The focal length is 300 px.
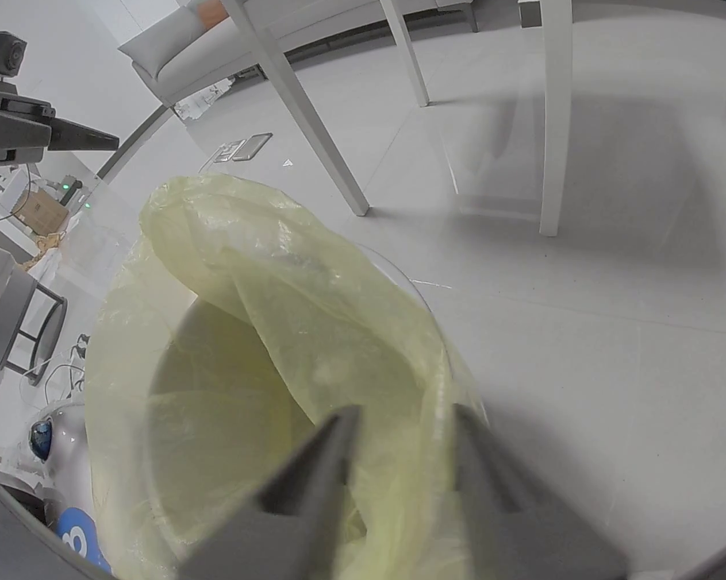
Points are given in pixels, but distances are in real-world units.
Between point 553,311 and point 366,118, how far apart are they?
0.685 metres

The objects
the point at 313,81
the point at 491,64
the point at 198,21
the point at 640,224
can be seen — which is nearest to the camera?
the point at 640,224

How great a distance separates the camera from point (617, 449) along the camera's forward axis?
0.227 metres

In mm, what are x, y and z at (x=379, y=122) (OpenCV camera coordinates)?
(35, -431, 697)

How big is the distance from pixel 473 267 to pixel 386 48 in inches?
44.38

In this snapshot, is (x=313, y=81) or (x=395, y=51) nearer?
(x=395, y=51)

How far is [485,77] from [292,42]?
3.306 ft

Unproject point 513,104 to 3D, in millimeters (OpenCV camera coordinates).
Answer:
(327, -405, 527)

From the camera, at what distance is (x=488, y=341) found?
34.7 centimetres

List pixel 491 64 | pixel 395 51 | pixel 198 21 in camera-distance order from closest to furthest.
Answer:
1. pixel 491 64
2. pixel 395 51
3. pixel 198 21

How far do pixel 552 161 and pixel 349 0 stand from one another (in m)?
1.149

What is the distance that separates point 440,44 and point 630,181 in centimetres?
88.5

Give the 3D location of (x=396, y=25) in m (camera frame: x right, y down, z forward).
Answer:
(0.057, -0.558, 0.484)

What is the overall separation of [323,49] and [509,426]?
1.840 meters

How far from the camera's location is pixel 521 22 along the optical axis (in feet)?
2.244

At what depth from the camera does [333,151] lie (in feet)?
1.450

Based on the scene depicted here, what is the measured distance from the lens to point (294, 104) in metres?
0.364

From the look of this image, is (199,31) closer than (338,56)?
No

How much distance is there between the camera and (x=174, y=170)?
1265mm

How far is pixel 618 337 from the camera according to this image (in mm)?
272

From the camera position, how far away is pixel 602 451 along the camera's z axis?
9.25 inches

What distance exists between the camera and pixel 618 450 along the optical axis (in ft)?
0.741

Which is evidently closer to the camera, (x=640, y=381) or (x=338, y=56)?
(x=640, y=381)
